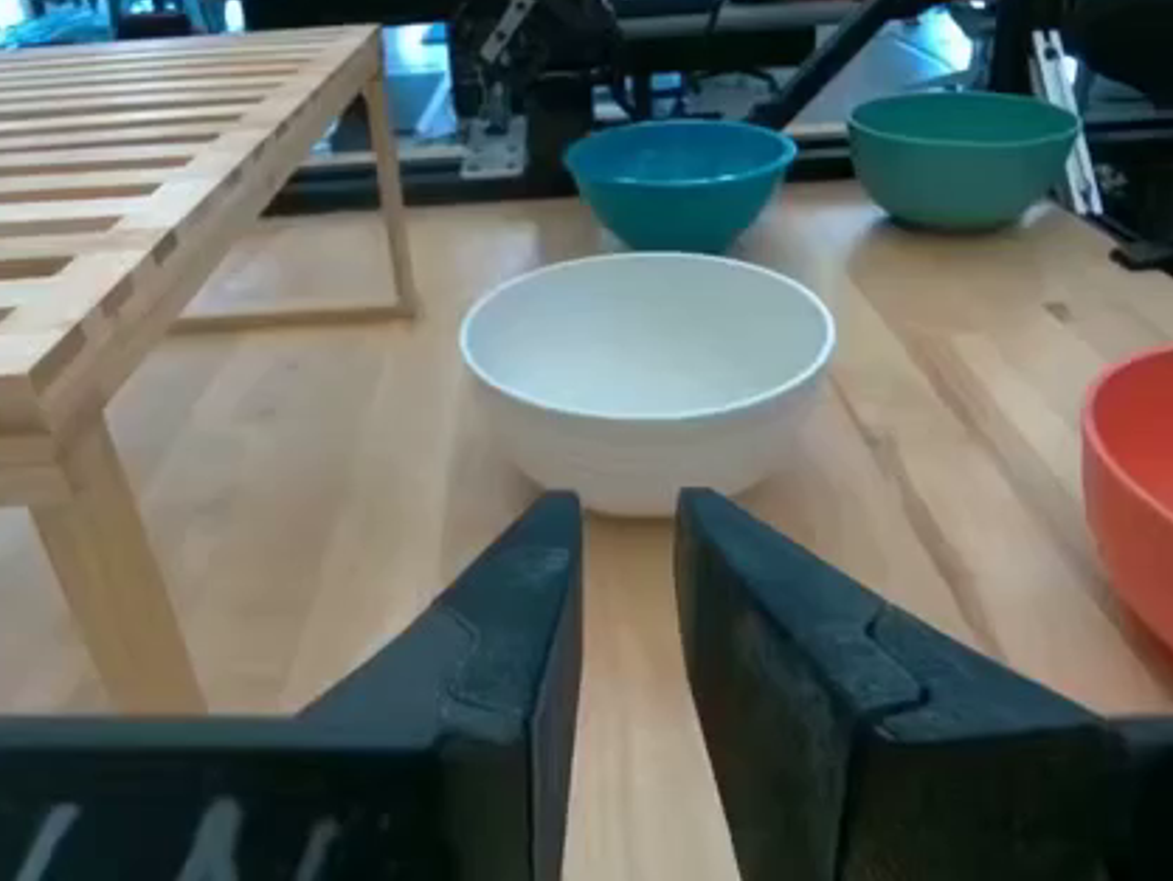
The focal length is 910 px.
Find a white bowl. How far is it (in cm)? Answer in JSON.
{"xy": [648, 375], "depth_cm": 43.9}
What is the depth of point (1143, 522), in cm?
25.3
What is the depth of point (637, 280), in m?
0.43
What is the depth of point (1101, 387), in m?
0.31
